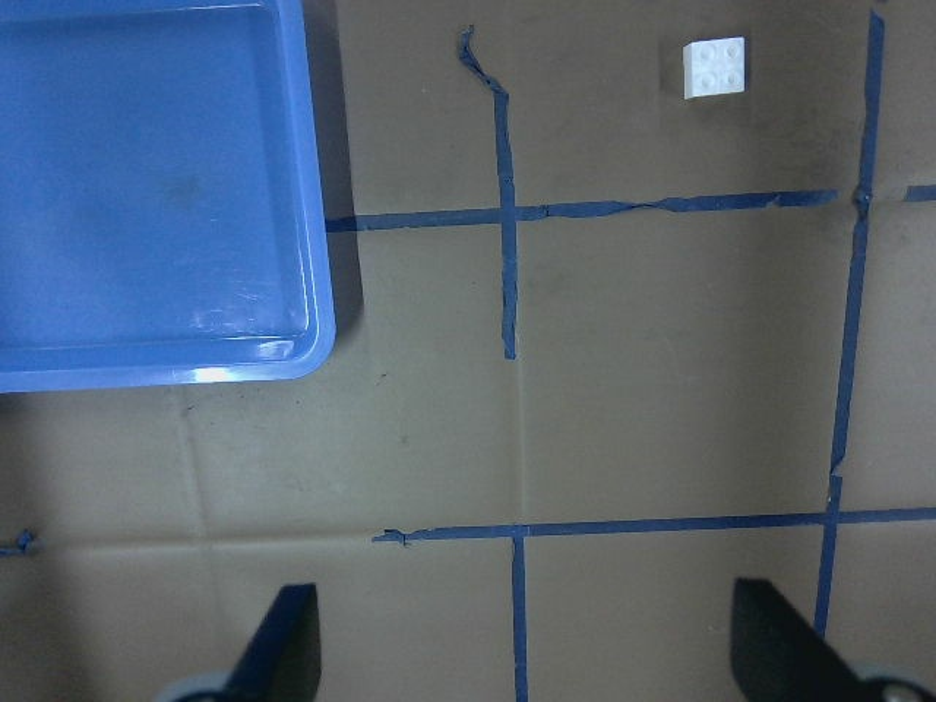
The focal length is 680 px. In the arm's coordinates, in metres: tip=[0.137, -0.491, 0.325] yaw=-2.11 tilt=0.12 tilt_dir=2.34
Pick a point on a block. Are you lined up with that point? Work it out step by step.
Block: pixel (712, 62)
Spot straight below the gripper: (502, 338)
Error right in the image ≈ 0.130 m
Error up in the image ≈ 0.176 m
Image right, in the arm's axes = (cos(yaw), sin(yaw)) = (cos(-2.11), sin(-2.11)) = (-0.513, -0.858)
Image up, in the arm's axes = (-sin(yaw), cos(yaw)) = (0.858, -0.513)
Move = error right · image right + error up · image up = 0.130 · (-0.513, -0.858) + 0.176 · (0.858, -0.513) = (0.084, -0.202) m
New position = tip + move = (0.137, -0.491) + (0.084, -0.202) = (0.221, -0.693) m
Distance to move = √(0.084² + (-0.202)²) = 0.219 m
Lined up (within 0.02 m)? 0.219 ≥ 0.02, so no
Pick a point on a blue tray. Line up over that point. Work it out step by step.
Blue tray: pixel (164, 255)
Spot straight below the gripper: (502, 338)
Error right in the image ≈ -0.233 m
Error up in the image ≈ 0.064 m
Image right, in the arm's axes = (cos(yaw), sin(yaw)) = (cos(-2.11), sin(-2.11)) = (-0.513, -0.858)
Image up, in the arm's axes = (-sin(yaw), cos(yaw)) = (0.858, -0.513)
Move = error right · image right + error up · image up = -0.233 · (-0.513, -0.858) + 0.064 · (0.858, -0.513) = (0.174, 0.167) m
New position = tip + move = (0.137, -0.491) + (0.174, 0.167) = (0.311, -0.324) m
Distance to move = √(0.174² + 0.167²) = 0.241 m
Lined up before moving (within 0.02 m)? 0.241 ≥ 0.02, so no
